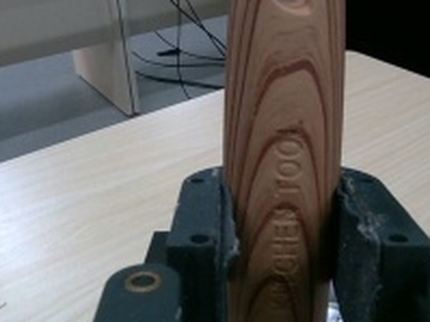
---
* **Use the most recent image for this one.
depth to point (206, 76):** 235.8 cm.
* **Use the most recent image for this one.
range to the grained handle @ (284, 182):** 9.1 cm.
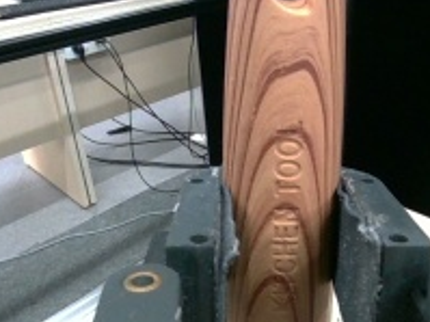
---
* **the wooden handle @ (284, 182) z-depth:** 9.0 cm.
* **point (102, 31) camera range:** 119.6 cm.
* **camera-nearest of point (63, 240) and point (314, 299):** Point (314, 299).
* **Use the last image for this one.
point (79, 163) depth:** 186.6 cm.
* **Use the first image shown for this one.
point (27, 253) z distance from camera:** 41.1 cm.
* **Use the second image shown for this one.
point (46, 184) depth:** 215.3 cm.
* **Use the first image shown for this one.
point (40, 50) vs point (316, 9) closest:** Point (316, 9).
